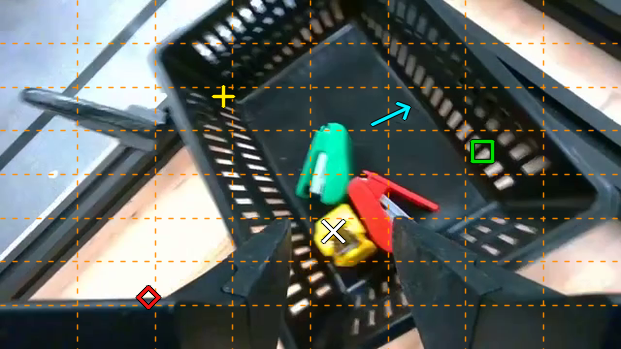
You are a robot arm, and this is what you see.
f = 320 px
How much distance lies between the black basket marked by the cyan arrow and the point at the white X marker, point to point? Estimated: 7.5 cm.
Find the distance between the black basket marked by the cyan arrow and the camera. About 16.3 cm from the camera.
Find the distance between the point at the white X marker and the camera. Its depth is about 14.3 cm.
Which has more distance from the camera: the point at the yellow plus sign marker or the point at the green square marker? Probably the point at the yellow plus sign marker.
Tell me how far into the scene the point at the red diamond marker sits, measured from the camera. 18.0 cm from the camera.
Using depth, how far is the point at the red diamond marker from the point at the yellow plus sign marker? My estimate is 12.3 cm.
